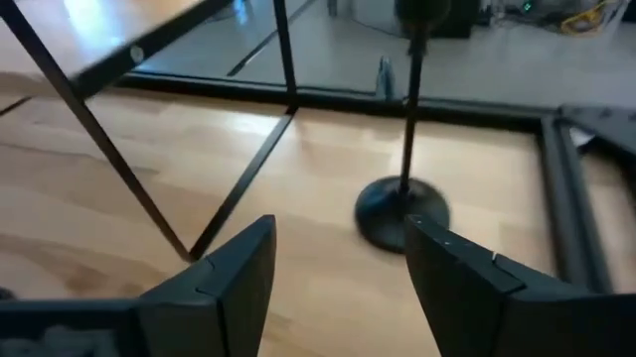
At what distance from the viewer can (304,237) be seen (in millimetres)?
239

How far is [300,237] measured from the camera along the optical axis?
240 mm

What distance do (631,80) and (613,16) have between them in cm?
82.4

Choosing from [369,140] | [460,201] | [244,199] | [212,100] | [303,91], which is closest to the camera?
[460,201]

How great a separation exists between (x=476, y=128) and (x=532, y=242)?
125 millimetres

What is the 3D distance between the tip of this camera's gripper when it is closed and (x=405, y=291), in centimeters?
11.1

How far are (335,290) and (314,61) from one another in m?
2.260

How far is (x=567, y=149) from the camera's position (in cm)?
24.9

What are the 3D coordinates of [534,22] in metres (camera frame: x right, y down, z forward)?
(1.576, -1.140, 2.307)

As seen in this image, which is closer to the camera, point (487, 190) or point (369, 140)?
point (487, 190)

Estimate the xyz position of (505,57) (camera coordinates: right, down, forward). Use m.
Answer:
(1.194, -0.775, 2.019)

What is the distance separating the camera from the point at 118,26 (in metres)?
0.172

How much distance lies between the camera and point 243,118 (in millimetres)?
359

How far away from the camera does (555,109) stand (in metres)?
0.283

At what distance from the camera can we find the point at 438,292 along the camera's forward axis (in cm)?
8.3

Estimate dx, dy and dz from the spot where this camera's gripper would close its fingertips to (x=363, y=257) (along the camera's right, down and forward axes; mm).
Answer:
(21, 35, 111)

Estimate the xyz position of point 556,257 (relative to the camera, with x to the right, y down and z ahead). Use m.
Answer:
(0.152, 0.049, 0.201)

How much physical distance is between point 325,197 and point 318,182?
0.018m

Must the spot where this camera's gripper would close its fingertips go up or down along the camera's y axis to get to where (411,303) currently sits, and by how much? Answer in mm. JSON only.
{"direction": "down", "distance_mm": 56}

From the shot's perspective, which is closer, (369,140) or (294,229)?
(294,229)

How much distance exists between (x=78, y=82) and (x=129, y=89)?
0.351 m

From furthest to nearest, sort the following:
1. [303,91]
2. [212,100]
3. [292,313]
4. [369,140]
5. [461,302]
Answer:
1. [212,100]
2. [303,91]
3. [369,140]
4. [292,313]
5. [461,302]

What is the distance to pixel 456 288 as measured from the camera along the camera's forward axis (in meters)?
0.074

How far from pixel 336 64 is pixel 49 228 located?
7.030ft

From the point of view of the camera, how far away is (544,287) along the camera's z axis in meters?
0.061

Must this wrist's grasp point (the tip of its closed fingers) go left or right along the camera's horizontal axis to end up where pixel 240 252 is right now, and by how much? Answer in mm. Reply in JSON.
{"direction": "left", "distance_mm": 29}

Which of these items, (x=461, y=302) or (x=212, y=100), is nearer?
(x=461, y=302)
